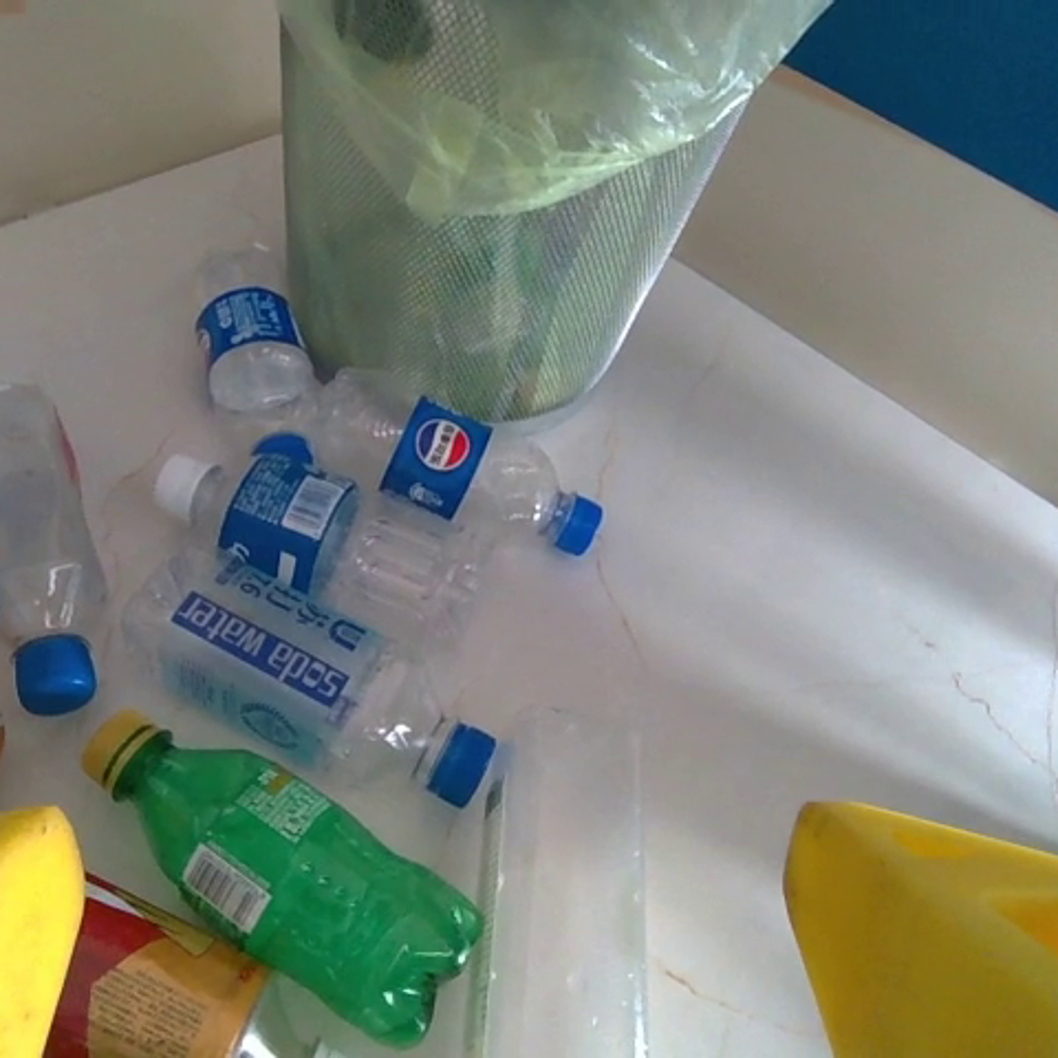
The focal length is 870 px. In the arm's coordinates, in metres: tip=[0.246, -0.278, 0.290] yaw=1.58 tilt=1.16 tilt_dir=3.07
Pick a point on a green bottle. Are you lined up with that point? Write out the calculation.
Green bottle: at (287, 876)
Spot straight below the gripper: below the picture
Gap right in the picture ≈ -0.012 m
Gap up in the picture ≈ 0.065 m
Picture right, in the arm's axes = (cos(yaw), sin(yaw)) = (cos(1.58), sin(1.58)) = (-0.009, 1.000)
Picture up, in the arm's axes = (-sin(yaw), cos(yaw)) = (-1.000, -0.009)
Move = gap right * picture right + gap up * picture up = -0.012 * (-0.009, 1.000) + 0.065 * (-1.000, -0.009) = (-0.065, -0.013) m
Goal = tip + move = (0.246, -0.278) + (-0.065, -0.013) = (0.181, -0.291) m
Distance to move = sqrt((-0.065)^2 + (-0.013)^2) = 0.066 m
Lined up (within 0.02 m)? 0.066 >= 0.02, so no
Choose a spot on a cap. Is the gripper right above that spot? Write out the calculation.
Cap: at (56, 682)
Spot straight below the gripper: below the picture
Gap right in the picture ≈ -0.112 m
Gap up in the picture ≈ 0.142 m
Picture right, in the arm's axes = (cos(yaw), sin(yaw)) = (cos(1.58), sin(1.58)) = (-0.009, 1.000)
Picture up, in the arm's axes = (-sin(yaw), cos(yaw)) = (-1.000, -0.009)
Move = gap right * picture right + gap up * picture up = -0.112 * (-0.009, 1.000) + 0.142 * (-1.000, -0.009) = (-0.141, -0.113) m
Goal = tip + move = (0.246, -0.278) + (-0.141, -0.113) = (0.105, -0.391) m
Distance to move = sqrt((-0.141)^2 + (-0.113)^2) = 0.181 m
Lined up (within 0.02 m)? 0.181 >= 0.02, so no
